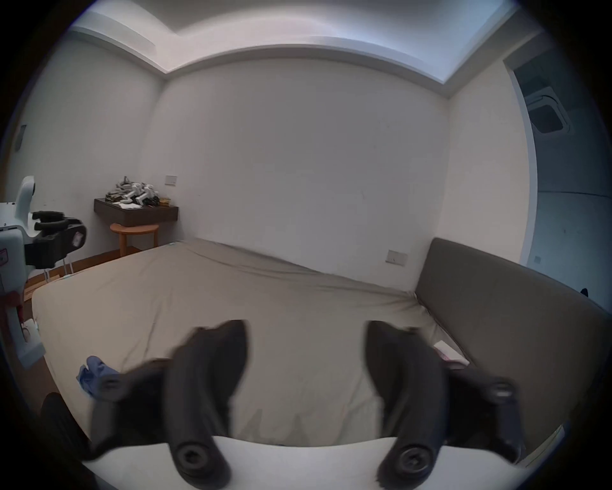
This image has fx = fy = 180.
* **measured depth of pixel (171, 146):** 4.4 ft
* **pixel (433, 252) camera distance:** 3.8 ft
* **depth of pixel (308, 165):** 4.2 ft
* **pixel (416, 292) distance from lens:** 4.1 ft
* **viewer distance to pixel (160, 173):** 4.7 ft
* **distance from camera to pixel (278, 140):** 4.1 ft
